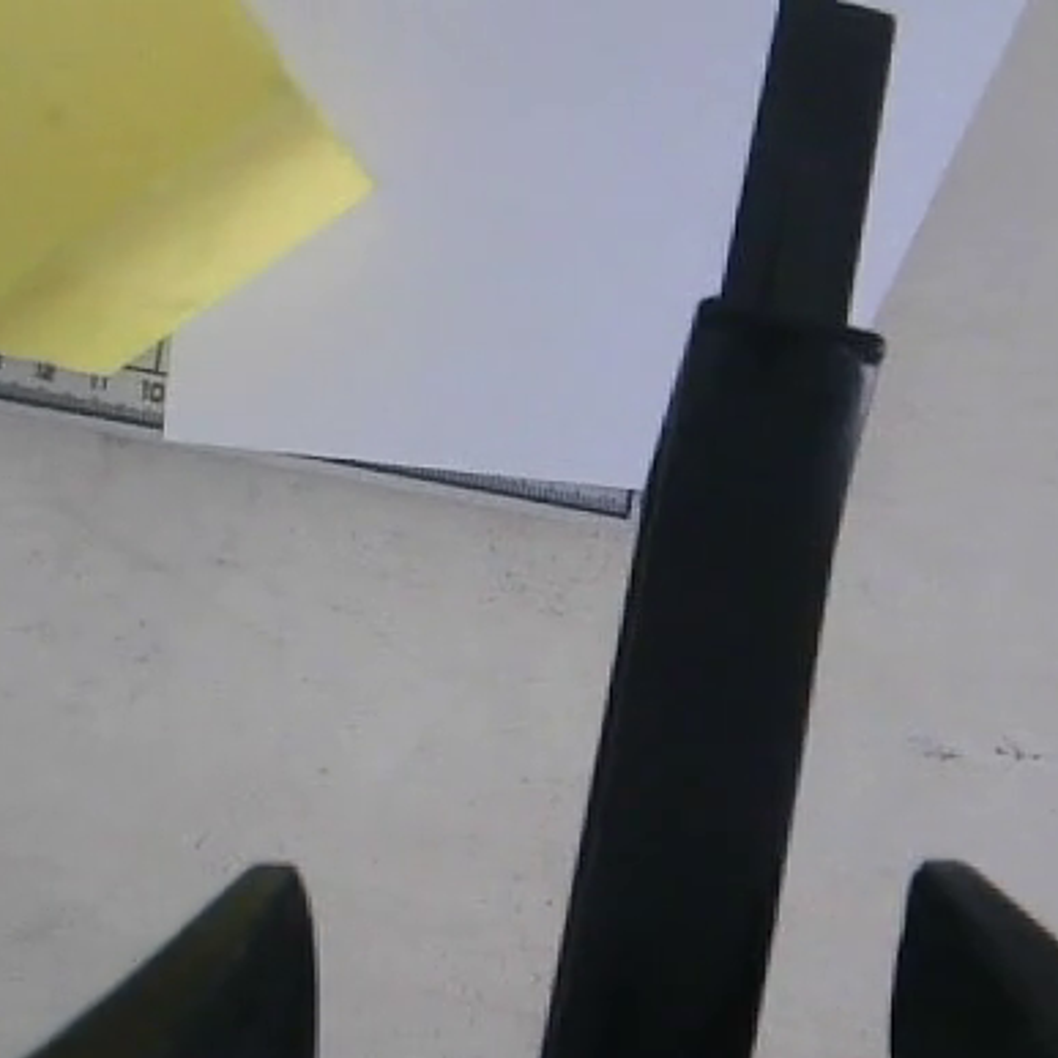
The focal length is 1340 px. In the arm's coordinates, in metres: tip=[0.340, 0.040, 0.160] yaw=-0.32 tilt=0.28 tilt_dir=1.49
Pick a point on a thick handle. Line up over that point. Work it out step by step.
Thick handle: at (714, 769)
Going straight down, the gripper lands at: (607, 958)
Error right in the picture ≈ 0.008 m
Error up in the picture ≈ 0.021 m
Picture right, in the arm's axes = (cos(yaw), sin(yaw)) = (cos(-0.32), sin(-0.32)) = (0.949, -0.315)
Picture up, in the arm's axes = (-sin(yaw), cos(yaw)) = (0.315, 0.949)
Move = error right * picture right + error up * picture up = 0.008 * (0.949, -0.315) + 0.021 * (0.315, 0.949) = (0.014, 0.017) m
Target = tip + move = (0.340, 0.040) + (0.014, 0.017) = (0.354, 0.057) m
Distance to move = sqrt(0.014^2 + 0.017^2) = 0.022 m
Lined up before the move (within 0.02 m)? 0.022 >= 0.02, so no
